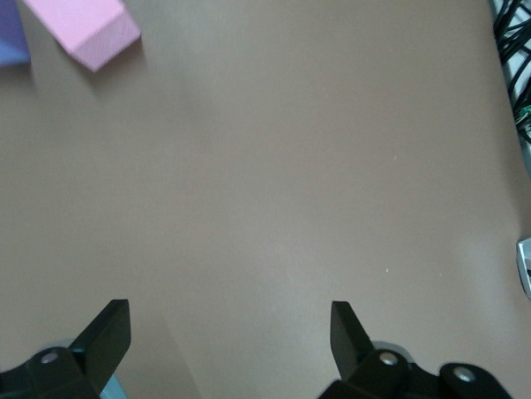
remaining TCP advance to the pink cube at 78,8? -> About 0.133 m, forward only.
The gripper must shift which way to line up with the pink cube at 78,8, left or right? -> Hmm, left.
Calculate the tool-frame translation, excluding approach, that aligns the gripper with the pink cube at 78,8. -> It's 0.132 m left and 0.202 m up.
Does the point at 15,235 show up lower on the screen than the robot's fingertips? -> No.
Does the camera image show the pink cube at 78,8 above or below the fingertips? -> The pink cube at 78,8 appears above the fingertips in the camera image.
